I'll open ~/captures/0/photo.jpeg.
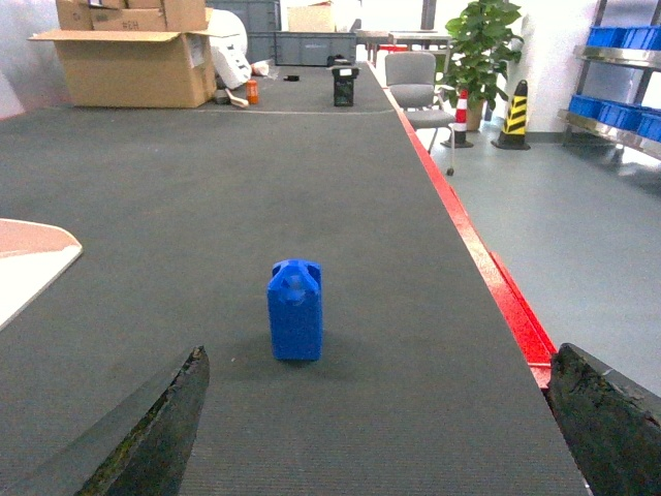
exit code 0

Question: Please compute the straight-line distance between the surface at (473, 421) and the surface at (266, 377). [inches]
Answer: about 7.1 inches

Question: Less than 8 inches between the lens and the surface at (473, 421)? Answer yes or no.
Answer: no

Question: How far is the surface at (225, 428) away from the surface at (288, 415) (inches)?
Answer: about 2.0 inches

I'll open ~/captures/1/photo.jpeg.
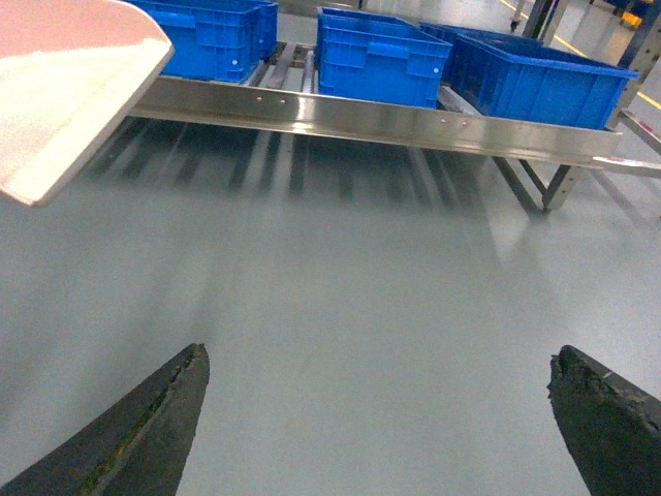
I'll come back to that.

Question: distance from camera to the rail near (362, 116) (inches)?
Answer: about 41.6 inches

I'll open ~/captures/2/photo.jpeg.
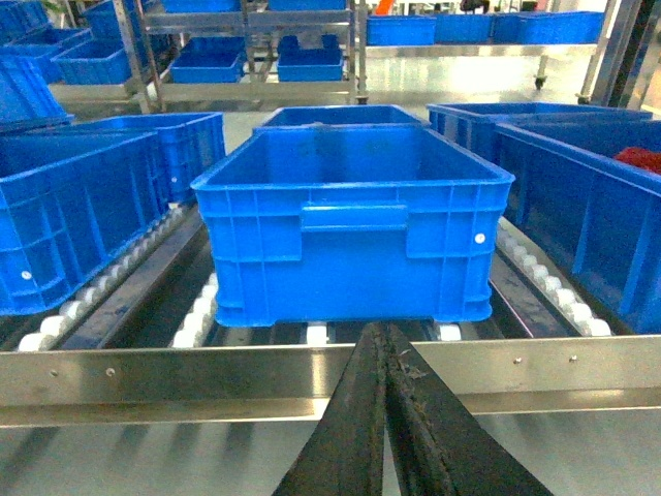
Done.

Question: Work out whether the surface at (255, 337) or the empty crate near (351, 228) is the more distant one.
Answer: the surface at (255, 337)

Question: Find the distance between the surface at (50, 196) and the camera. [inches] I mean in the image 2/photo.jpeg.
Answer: about 20.2 inches

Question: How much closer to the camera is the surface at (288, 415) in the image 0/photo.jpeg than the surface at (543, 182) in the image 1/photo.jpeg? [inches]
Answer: 45.6 inches

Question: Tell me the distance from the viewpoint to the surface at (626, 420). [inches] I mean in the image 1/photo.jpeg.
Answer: about 3.0 inches

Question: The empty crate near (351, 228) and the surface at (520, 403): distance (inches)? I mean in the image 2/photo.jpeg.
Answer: about 10.2 inches

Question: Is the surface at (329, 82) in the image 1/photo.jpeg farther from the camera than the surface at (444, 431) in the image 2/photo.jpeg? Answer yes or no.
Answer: yes

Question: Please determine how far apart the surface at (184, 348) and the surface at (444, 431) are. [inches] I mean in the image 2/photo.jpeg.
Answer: about 15.2 inches

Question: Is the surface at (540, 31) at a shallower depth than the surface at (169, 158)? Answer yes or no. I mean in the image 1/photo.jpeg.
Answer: no

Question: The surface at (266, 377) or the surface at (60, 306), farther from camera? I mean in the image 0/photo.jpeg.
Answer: the surface at (60, 306)

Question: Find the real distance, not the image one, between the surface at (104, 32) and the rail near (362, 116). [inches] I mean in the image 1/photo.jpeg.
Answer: about 30.7 inches

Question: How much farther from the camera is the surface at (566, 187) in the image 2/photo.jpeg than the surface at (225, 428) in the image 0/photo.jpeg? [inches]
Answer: 9.6 inches

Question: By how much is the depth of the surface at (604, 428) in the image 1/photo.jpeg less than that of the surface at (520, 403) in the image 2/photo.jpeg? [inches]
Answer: 14.1 inches

